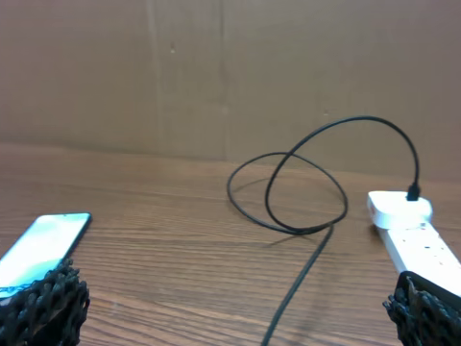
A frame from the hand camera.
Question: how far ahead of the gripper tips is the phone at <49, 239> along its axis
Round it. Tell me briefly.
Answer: About 0.25 m, forward only.

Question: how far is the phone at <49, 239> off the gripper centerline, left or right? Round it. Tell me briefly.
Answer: About 0.25 m left, I think.

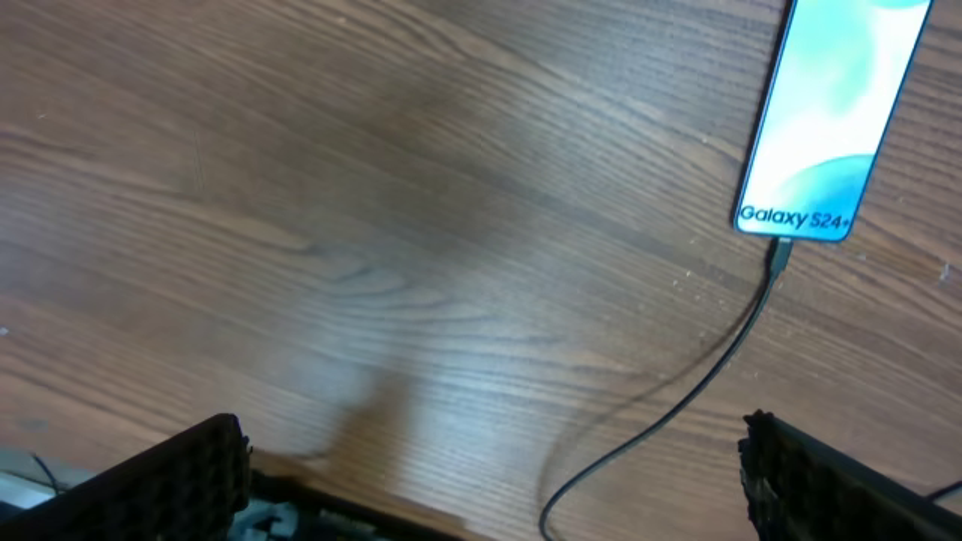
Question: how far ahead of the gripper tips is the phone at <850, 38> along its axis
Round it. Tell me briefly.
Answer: About 0.23 m, forward only.

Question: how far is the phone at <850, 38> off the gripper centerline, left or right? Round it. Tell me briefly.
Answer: About 0.21 m right, I think.

